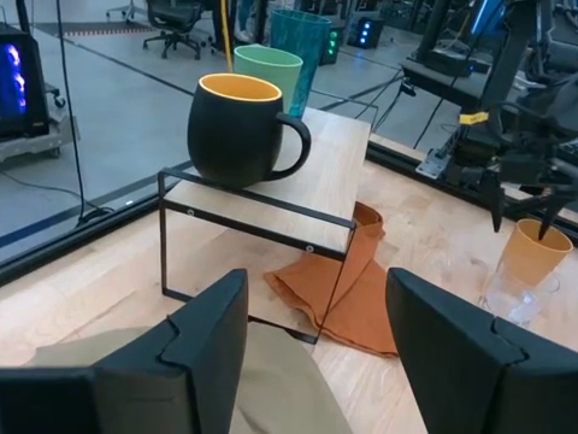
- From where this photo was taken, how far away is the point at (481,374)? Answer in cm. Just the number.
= 6.5
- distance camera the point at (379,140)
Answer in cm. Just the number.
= 104.6
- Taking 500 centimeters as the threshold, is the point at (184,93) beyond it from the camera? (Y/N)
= N
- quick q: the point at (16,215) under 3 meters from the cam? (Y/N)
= Y
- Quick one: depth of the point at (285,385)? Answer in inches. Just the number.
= 15.9
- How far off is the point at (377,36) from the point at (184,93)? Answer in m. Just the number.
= 2.877
